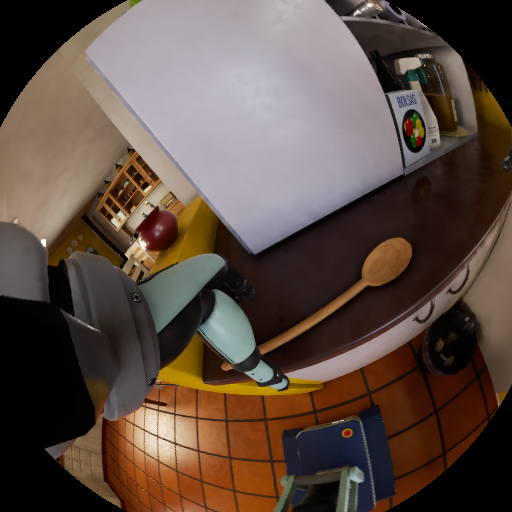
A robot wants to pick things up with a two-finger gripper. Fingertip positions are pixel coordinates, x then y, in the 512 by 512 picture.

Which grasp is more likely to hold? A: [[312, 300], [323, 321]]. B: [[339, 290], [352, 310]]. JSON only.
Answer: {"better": "B", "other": "off_balance"}

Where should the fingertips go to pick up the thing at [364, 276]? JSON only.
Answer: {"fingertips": [[337, 291], [351, 311]]}

